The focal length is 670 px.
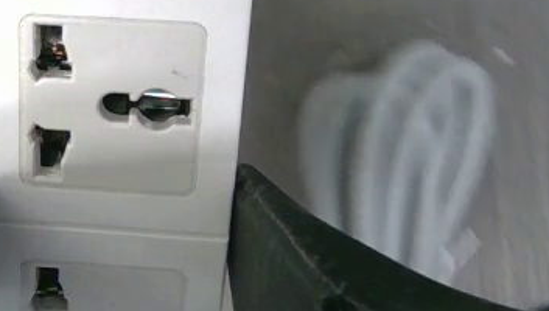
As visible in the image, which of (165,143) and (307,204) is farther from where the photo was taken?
(307,204)

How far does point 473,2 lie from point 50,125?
0.151m

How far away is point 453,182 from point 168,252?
13.1cm

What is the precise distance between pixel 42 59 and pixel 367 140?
5.26 inches

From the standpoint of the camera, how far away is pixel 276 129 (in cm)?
22.4

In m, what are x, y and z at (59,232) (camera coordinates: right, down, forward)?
(-0.041, 0.015, 0.126)

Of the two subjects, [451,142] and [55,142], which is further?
[451,142]

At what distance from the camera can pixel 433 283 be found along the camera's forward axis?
8.9cm

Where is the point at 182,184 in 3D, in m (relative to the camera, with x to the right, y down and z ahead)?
(-0.017, 0.005, 0.126)

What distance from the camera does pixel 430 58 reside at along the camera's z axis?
0.740 feet

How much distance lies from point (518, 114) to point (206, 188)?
140 millimetres

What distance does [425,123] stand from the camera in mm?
231

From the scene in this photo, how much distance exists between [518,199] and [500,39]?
53 millimetres

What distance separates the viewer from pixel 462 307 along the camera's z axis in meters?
0.078

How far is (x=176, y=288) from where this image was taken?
0.435 ft

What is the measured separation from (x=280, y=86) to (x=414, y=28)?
0.045 metres

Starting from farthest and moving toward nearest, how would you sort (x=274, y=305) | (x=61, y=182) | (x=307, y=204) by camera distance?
1. (x=307, y=204)
2. (x=61, y=182)
3. (x=274, y=305)

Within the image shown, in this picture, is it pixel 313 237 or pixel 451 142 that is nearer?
pixel 313 237

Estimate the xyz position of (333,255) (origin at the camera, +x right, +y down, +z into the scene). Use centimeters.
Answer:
(0.7, 1.3, 9.6)

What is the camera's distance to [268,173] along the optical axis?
227mm

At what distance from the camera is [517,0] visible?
0.738ft

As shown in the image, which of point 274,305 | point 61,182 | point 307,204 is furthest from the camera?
point 307,204

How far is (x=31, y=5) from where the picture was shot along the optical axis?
0.365 feet
